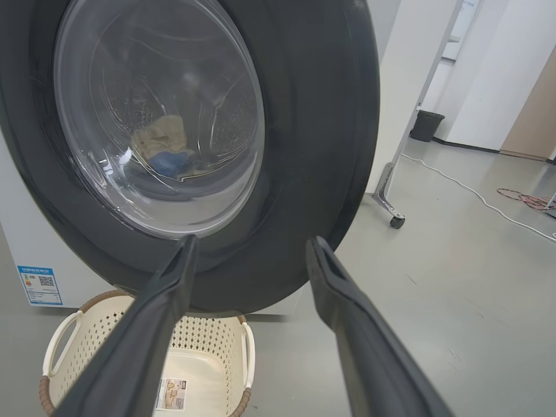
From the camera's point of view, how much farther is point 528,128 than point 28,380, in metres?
3.13

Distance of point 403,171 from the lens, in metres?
2.08

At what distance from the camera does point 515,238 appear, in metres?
1.44

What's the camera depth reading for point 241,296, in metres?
0.32

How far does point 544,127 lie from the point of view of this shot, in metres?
3.59

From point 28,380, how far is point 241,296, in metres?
0.46

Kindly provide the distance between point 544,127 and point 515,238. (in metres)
3.21

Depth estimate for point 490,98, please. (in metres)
3.35

